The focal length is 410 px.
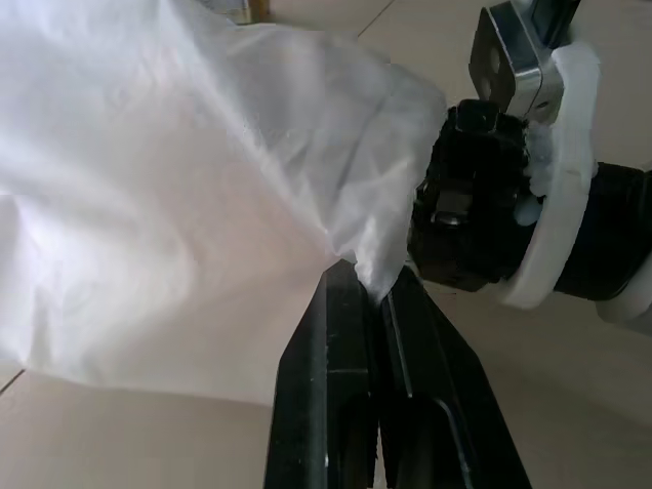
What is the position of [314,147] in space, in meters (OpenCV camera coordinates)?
(-0.003, -0.022, 0.091)

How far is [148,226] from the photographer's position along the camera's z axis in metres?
0.132

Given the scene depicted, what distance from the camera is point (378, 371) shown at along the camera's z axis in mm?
65

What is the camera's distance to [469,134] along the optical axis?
0.105 metres

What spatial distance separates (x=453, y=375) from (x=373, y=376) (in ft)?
0.039

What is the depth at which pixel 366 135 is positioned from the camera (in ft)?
0.298

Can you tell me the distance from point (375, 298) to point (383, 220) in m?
0.015

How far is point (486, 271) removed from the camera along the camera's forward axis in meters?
0.119

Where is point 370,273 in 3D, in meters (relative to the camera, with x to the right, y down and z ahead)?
(0.008, 0.005, 0.075)

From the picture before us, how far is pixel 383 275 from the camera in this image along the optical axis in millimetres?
75

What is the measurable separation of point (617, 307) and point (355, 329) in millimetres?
99

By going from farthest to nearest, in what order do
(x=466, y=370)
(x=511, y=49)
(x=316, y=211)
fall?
(x=511, y=49), (x=316, y=211), (x=466, y=370)

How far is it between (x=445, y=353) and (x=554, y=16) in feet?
0.334

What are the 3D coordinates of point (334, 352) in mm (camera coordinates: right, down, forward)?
(1, 16, 62)

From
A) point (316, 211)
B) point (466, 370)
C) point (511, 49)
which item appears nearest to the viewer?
point (466, 370)

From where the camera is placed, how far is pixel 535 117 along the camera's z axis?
0.121 metres

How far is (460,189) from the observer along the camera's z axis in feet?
0.368

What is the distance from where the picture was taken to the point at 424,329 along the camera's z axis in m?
0.066

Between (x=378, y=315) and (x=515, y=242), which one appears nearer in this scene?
(x=378, y=315)

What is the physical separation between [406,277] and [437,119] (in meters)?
0.043

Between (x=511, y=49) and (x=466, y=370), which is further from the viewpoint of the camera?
(x=511, y=49)
